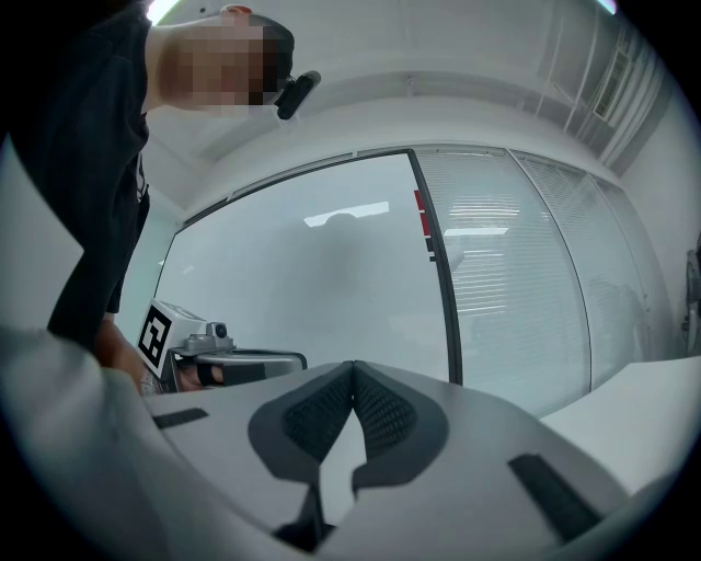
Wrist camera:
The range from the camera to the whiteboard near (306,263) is 12.8 in.
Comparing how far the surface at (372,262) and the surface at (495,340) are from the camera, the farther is the surface at (495,340).
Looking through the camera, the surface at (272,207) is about 16.5 in away.
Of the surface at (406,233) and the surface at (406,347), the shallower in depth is the surface at (406,347).
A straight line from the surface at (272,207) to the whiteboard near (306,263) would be 9.4 in long.
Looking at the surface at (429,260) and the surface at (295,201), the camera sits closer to the surface at (429,260).
